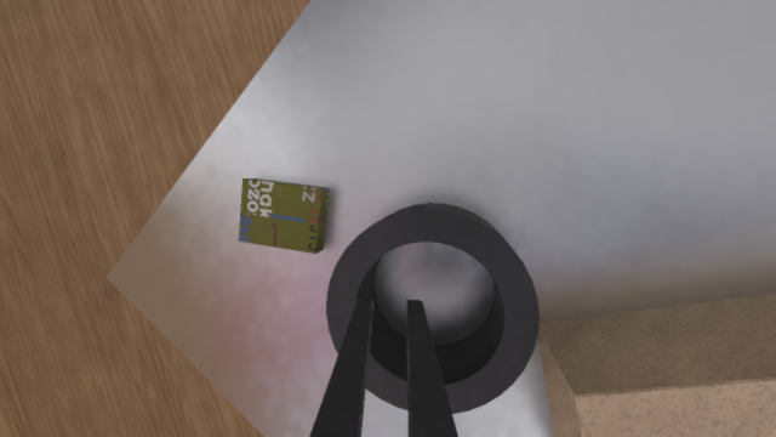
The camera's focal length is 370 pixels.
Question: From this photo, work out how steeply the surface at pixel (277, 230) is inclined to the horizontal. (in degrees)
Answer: 0

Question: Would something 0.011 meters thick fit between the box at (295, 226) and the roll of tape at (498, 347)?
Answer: Yes

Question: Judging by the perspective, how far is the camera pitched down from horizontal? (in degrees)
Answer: 78

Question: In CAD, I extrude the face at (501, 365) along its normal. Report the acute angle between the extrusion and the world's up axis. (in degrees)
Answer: 0

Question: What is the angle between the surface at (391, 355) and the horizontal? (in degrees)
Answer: 90

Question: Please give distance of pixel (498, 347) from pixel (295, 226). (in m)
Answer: 0.136

